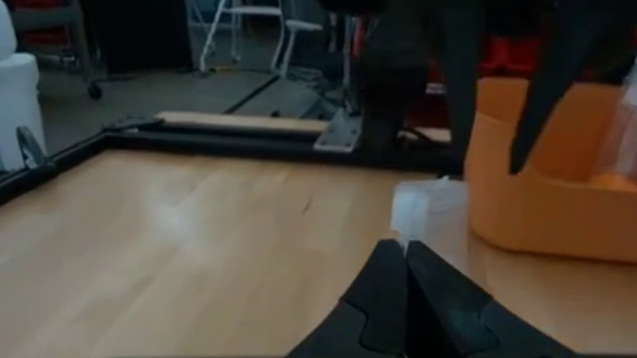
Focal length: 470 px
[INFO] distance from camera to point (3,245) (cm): 42.0
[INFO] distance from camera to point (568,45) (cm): 14.8
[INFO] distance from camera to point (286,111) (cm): 330.6
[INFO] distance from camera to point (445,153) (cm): 56.5
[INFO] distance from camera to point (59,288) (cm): 36.3
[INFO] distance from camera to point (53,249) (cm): 41.2
